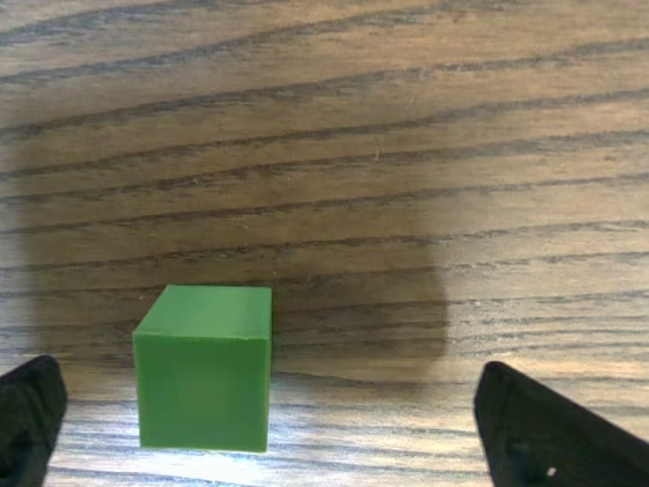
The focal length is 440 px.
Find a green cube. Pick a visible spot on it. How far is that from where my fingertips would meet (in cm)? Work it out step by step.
Where the fingertips would meet: pixel (268, 384), depth ~ 9.9 cm
Green cube: pixel (204, 330), depth ~ 8.8 cm
Ahead = object depth - fingertip depth = 8.8 - 9.9 = -1.1 cm
Right of the fingertips ~ -1.3 cm
Down from the fingertips ~ -1.4 cm
Straight-line distance = sqrt(ahead**2 + right**2 + down**2) = sqrt((-1.1)**2 + (-1.3)**2 + (-1.4)**2) = 2.2 cm
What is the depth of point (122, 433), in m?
0.124
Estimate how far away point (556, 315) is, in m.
0.114
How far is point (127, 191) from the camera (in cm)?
11.0
